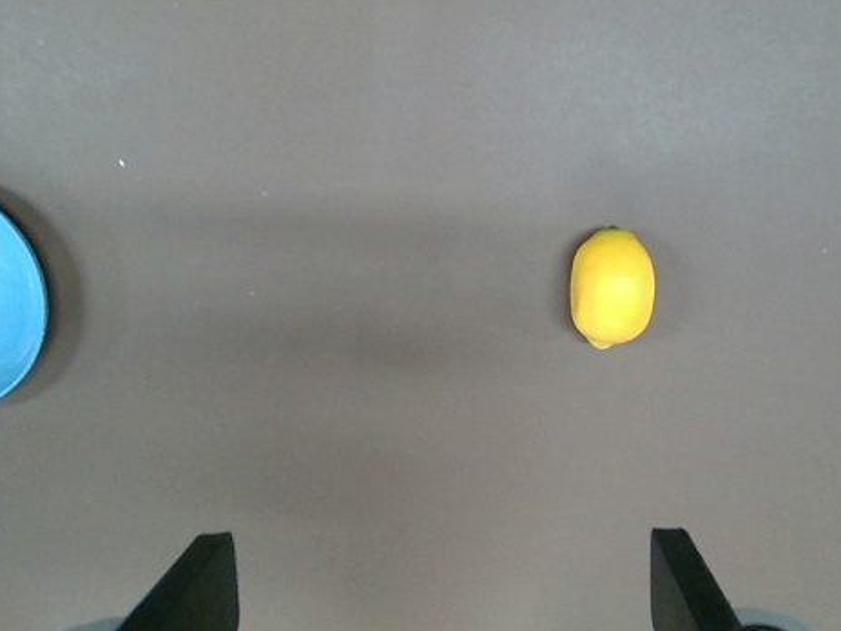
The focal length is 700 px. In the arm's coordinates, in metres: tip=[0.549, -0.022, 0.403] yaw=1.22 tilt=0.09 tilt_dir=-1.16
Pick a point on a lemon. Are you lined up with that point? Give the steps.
Lemon: at (613, 271)
Going straight down, the gripper lands at: (506, 271)
Error right in the image ~ 0.078 m
Error up in the image ~ 0.008 m
Image right, in the arm's axes = (cos(yaw), sin(yaw)) = (cos(1.22), sin(1.22)) = (0.344, 0.939)
Image up, in the arm's axes = (-sin(yaw), cos(yaw)) = (-0.939, 0.344)
Move = error right * image right + error up * image up = 0.078 * (0.344, 0.939) + 0.008 * (-0.939, 0.344) = (0.019, 0.076) m
Target = tip + move = (0.549, -0.022) + (0.019, 0.076) = (0.568, 0.054) m
Length of the move = sqrt(0.019**2 + 0.076**2) = 0.078 m
Lined up (within 0.02 m)? 0.078 >= 0.02, so no
